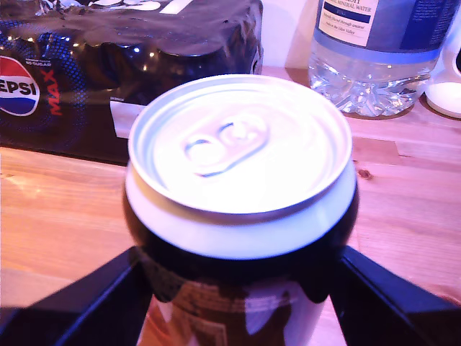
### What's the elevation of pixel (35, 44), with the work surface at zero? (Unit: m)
It's 0.111 metres up.

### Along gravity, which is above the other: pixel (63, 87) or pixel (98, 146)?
Pixel (63, 87) is higher.

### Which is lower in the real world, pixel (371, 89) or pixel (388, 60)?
It's pixel (371, 89).

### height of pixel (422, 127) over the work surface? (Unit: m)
Its height is 0.000 metres.

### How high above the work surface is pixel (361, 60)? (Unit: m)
It's 0.074 metres up.

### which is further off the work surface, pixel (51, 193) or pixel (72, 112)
Pixel (72, 112) is higher.

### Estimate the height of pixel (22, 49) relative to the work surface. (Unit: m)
Its height is 0.106 metres.

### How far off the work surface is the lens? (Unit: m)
The camera is at 0.210 metres.

